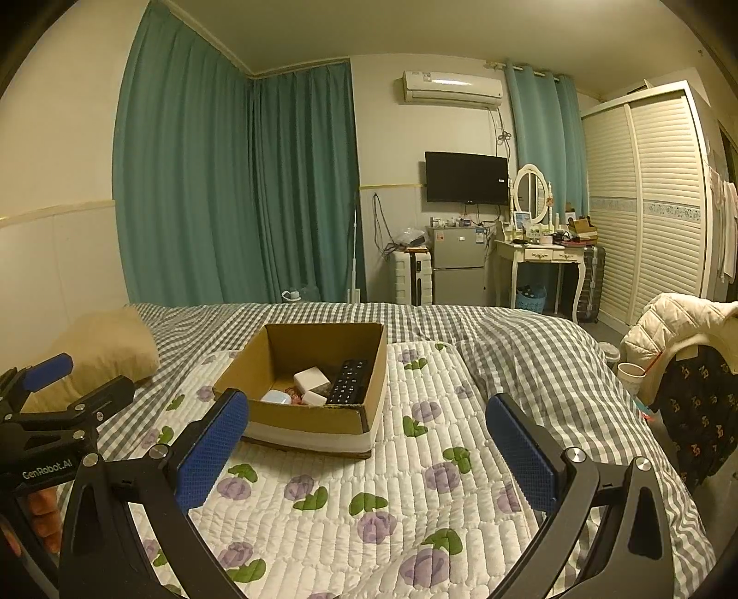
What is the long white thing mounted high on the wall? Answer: It is an air conditioner.
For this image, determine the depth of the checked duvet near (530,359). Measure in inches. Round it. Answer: 14
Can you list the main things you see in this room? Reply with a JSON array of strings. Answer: ["bed", "cardboard box", "remote control", "pillow", "curtains", "air conditioner", "television", "small fridge", "dressing table", "oval mirror", "suitcase", "wardrobe"]
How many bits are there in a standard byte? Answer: Eight
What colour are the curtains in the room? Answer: Teal green
